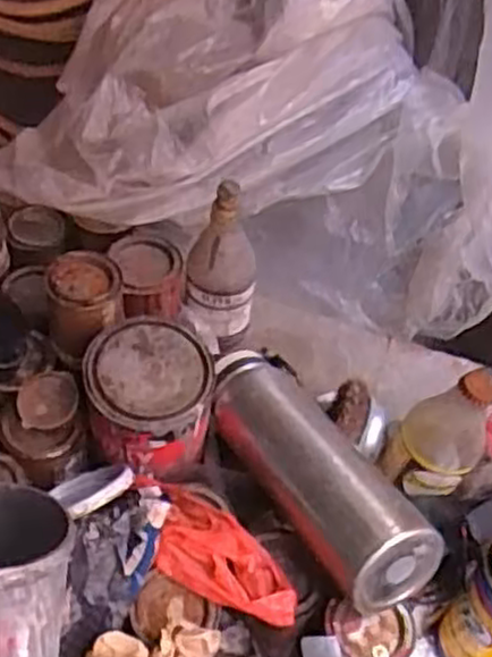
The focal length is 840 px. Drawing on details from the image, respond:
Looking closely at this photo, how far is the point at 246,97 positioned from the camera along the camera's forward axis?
0.81 metres

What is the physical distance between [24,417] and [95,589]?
6.56 inches

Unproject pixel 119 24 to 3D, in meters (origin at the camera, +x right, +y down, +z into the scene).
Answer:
(-0.135, -0.322, 0.893)

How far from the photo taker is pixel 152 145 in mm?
812

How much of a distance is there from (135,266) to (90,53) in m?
0.28

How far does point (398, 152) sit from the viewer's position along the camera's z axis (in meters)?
0.88

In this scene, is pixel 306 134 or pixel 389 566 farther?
pixel 306 134

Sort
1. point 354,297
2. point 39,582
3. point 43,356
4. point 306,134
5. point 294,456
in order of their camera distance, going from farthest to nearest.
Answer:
point 354,297 > point 306,134 > point 43,356 > point 294,456 > point 39,582

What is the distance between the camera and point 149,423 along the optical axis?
65.8cm

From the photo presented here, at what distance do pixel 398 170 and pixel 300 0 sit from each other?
193 mm

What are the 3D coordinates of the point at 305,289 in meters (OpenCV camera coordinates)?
(0.066, -0.043, 0.965)

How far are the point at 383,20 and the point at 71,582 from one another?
0.64 metres

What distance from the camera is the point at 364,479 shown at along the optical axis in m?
0.62

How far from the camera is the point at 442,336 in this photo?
3.129 feet

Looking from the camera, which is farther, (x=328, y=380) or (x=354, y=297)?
(x=354, y=297)

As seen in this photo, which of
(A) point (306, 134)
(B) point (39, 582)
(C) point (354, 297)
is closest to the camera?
(B) point (39, 582)

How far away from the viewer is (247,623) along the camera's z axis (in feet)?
2.14

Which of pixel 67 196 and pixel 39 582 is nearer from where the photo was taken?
pixel 39 582

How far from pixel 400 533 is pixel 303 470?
0.10m

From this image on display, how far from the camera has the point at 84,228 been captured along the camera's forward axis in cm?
83.1

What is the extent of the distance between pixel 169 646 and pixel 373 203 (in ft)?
1.71

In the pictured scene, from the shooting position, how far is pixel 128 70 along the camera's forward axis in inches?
33.02

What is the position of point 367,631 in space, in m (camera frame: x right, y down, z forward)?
(0.088, 0.222, 0.621)
